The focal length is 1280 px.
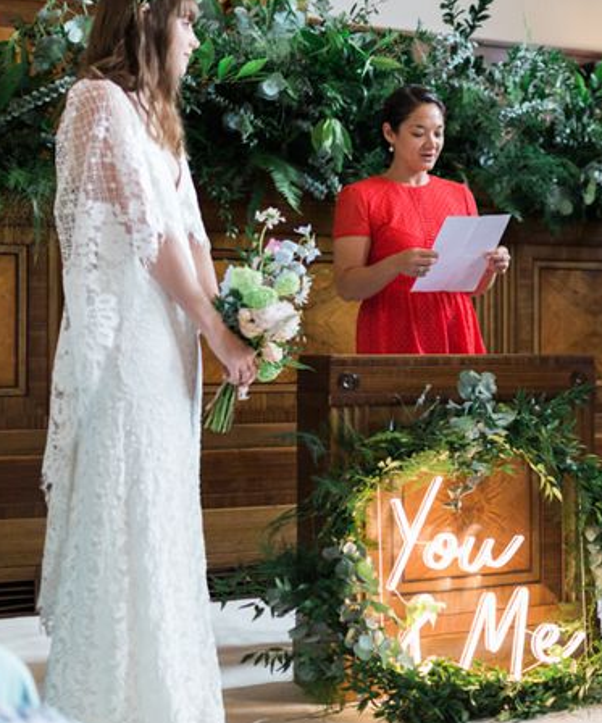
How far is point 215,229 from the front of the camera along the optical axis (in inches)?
170

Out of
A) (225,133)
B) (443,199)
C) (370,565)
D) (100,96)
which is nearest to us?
(100,96)

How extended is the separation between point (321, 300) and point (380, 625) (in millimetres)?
1723

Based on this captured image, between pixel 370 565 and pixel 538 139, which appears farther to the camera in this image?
pixel 538 139

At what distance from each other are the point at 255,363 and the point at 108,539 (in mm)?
447

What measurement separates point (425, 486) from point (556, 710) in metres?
0.60

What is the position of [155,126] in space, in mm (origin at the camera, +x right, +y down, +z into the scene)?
(-288, -466, 2540)

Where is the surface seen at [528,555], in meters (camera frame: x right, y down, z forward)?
(0.56, 0.48, 3.12)

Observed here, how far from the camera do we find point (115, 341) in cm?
249

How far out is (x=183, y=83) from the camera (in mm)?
4060

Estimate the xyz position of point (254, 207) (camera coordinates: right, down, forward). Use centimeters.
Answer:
(-15, -51, 423)

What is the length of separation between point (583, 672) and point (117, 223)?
4.98ft

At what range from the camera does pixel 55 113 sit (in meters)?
3.97

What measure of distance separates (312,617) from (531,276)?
2242 millimetres

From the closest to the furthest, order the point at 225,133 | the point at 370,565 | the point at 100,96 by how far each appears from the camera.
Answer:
the point at 100,96, the point at 370,565, the point at 225,133

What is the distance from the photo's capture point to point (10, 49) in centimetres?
403

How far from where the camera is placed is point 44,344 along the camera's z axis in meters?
4.11

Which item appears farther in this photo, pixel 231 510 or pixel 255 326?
pixel 231 510

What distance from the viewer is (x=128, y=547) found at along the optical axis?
2461 millimetres

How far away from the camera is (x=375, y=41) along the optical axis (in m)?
4.37

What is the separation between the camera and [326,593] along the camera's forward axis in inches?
114

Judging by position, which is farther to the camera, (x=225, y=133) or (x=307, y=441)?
(x=225, y=133)

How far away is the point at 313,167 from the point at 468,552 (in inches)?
67.6
